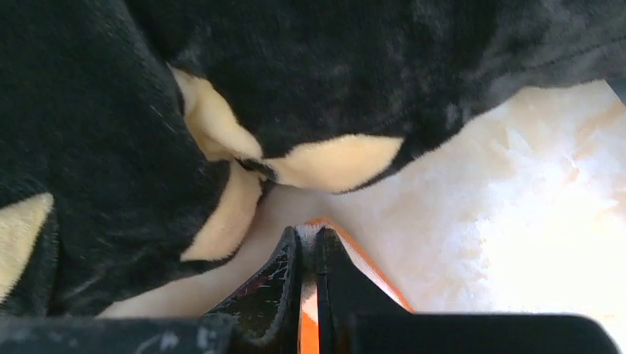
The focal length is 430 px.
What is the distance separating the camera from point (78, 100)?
0.16 metres

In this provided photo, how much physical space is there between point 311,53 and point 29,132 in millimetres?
112

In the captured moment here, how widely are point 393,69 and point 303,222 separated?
14.2 centimetres

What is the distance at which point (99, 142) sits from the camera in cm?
17.3

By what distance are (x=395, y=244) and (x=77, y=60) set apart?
0.20 m

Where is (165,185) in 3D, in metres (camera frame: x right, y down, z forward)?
(-0.065, 0.004, 0.194)

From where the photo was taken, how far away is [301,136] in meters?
0.21

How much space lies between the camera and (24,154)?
175mm

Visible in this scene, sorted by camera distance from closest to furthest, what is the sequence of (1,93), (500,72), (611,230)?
(1,93), (500,72), (611,230)

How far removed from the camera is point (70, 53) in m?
0.15

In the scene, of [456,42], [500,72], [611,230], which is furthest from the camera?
[611,230]

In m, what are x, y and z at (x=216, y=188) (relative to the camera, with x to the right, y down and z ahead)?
(-0.048, 0.006, 0.217)

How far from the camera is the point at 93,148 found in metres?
0.17

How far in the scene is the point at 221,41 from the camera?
16.2cm

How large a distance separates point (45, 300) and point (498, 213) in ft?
0.86

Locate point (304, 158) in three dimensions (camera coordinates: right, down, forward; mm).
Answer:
(-4, -9, 223)

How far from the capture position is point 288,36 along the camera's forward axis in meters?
0.16

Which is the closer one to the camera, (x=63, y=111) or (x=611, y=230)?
(x=63, y=111)

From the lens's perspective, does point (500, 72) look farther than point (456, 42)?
Yes

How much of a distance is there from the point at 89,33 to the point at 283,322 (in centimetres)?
12.5

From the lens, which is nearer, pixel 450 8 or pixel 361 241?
pixel 450 8

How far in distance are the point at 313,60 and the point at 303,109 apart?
27mm

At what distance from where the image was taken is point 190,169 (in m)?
0.19
